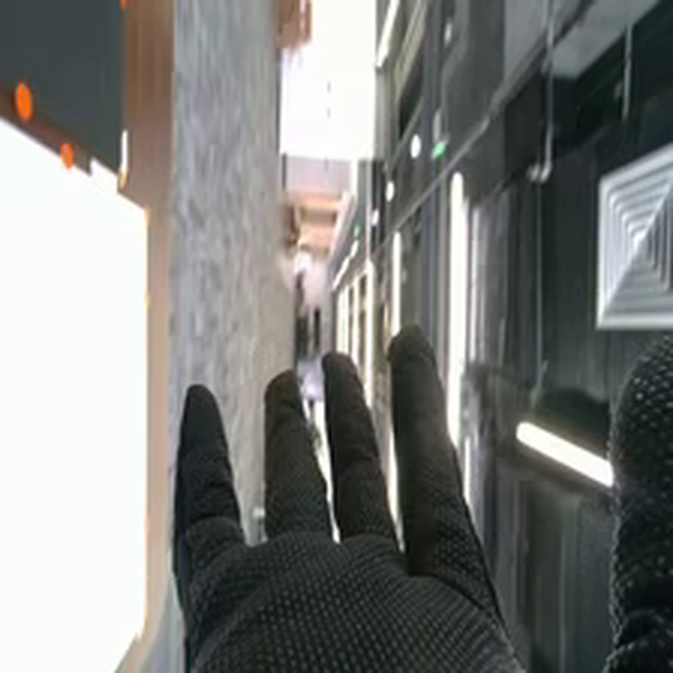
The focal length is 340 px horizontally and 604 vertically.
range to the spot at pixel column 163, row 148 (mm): 478
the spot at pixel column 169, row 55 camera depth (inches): 19.5
